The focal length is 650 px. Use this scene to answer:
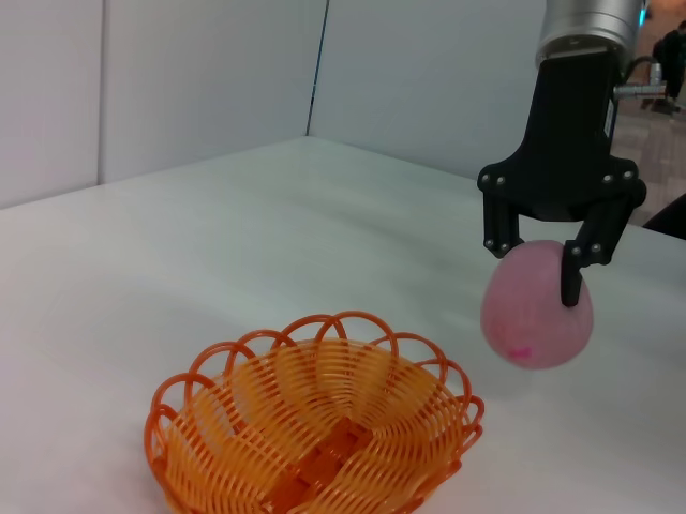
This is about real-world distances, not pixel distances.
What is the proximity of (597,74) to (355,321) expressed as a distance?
0.703 feet

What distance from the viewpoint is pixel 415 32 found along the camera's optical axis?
2.669 ft

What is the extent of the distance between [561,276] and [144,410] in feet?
0.73

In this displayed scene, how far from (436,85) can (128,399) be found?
2.005 feet

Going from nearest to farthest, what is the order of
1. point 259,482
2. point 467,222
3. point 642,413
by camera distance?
point 259,482, point 642,413, point 467,222

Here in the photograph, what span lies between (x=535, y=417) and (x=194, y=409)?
0.20m

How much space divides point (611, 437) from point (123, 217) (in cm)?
39.5

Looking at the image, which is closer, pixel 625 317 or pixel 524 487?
pixel 524 487

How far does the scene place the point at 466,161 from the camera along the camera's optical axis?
2.762 ft

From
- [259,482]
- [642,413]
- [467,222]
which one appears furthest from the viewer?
[467,222]

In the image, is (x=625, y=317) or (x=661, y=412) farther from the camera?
(x=625, y=317)

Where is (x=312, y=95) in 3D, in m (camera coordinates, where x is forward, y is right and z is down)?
(0.888, -0.032, -0.223)

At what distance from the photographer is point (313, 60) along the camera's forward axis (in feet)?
2.75

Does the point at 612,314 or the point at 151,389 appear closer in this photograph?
the point at 151,389

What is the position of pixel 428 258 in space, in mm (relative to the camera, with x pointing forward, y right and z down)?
(573, 81, -1)

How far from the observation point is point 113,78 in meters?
0.56

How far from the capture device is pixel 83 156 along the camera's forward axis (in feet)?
1.85

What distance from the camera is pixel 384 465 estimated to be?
11.73 inches

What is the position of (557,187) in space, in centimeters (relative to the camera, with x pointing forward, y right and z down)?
(33.2, 11.2, -3.6)

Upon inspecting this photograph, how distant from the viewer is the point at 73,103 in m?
0.53

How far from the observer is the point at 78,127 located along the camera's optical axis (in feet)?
1.80

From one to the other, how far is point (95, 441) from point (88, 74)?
337mm

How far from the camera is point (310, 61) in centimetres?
83.1
